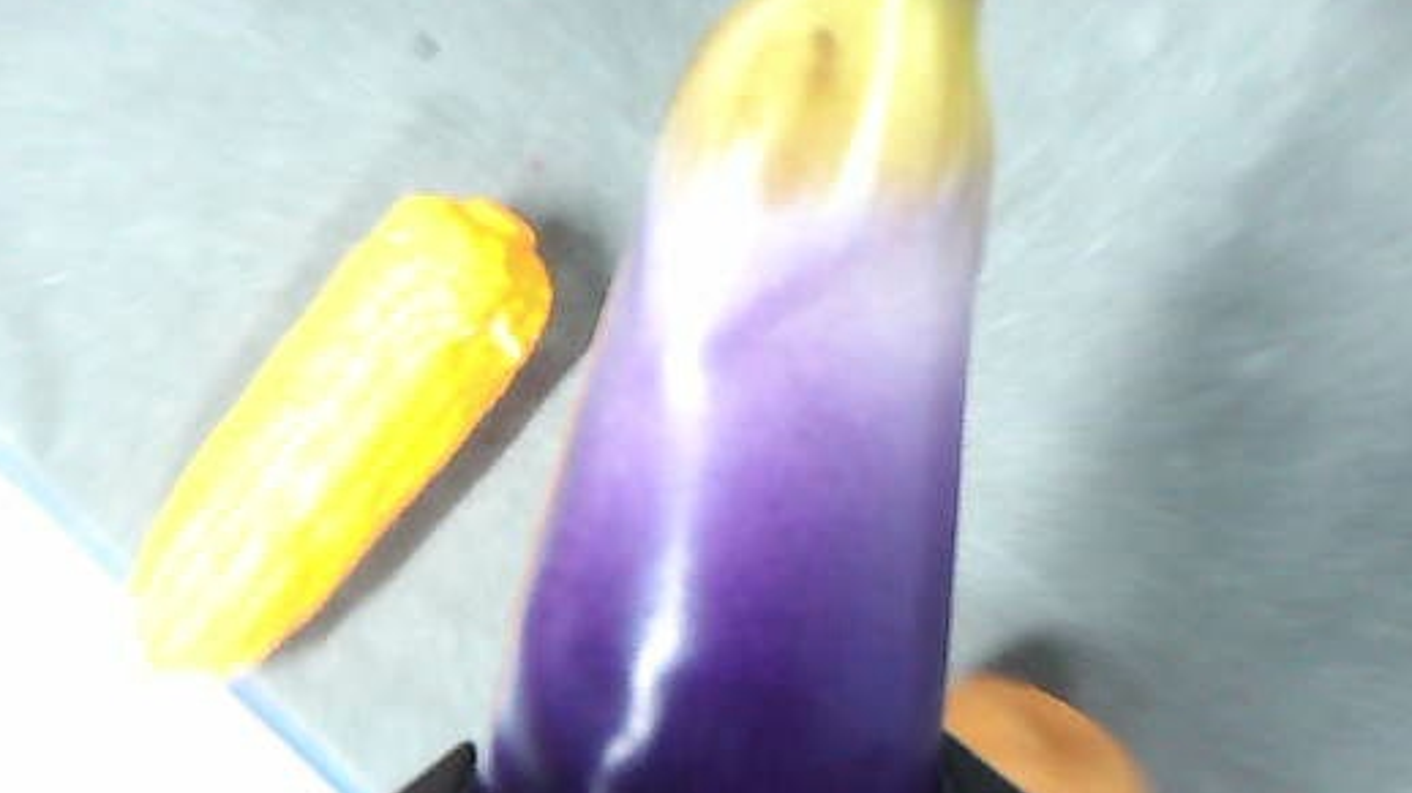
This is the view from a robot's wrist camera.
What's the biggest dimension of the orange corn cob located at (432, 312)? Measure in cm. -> 12.9 cm
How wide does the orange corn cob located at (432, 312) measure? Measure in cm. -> 4.3 cm
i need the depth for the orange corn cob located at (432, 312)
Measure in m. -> 0.262 m
